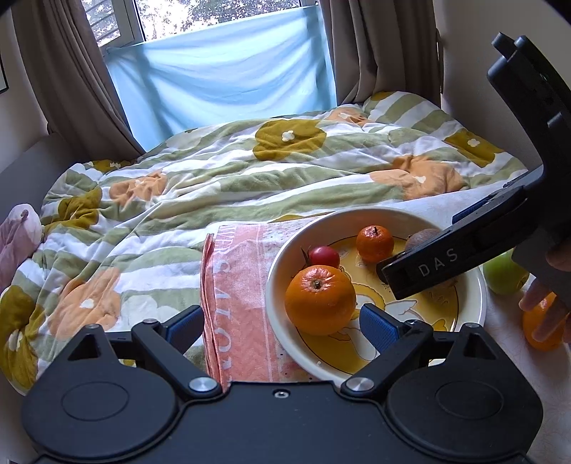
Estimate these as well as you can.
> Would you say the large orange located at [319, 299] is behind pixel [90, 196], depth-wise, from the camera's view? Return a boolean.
false
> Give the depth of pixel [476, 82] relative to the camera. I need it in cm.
From the viewpoint of this photo, pixel [476, 82] is 80.9 cm away.
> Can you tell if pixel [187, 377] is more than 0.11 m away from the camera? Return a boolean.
false
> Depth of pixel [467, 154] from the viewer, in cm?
Seen from the camera, pixel [467, 154] lies at a depth of 71.7 cm.
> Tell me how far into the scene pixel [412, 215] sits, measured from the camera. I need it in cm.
From the viewpoint of this photo, pixel [412, 215] is 26.0 cm away.
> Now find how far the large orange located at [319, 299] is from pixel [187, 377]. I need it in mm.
The estimated distance from the large orange located at [319, 299] to pixel [187, 377] is 141 mm.
